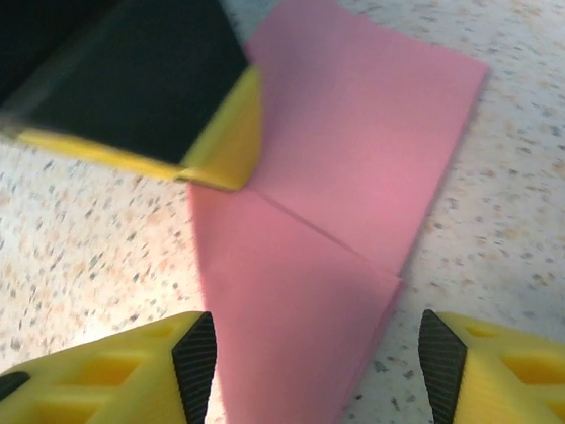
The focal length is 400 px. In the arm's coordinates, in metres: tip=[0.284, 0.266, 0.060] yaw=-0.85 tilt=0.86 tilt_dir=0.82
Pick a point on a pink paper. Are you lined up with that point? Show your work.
Pink paper: pixel (301, 307)
Spot straight below the gripper: (334, 337)
Error right in the image ≈ -0.013 m
Error up in the image ≈ 0.010 m
Image right, in the arm's axes = (cos(yaw), sin(yaw)) = (cos(-0.85), sin(-0.85)) = (0.660, -0.751)
Image up, in the arm's axes = (-sin(yaw), cos(yaw)) = (0.751, 0.660)
Move = error right · image right + error up · image up = -0.013 · (0.660, -0.751) + 0.010 · (0.751, 0.660) = (-0.001, 0.016) m
Goal = tip + move = (0.284, 0.266) + (-0.001, 0.016) = (0.283, 0.282) m
Length of the move = √((-0.001)² + 0.016²) = 0.016 m
Lined up (within 0.02 m)? 0.016 < 0.02, so yes
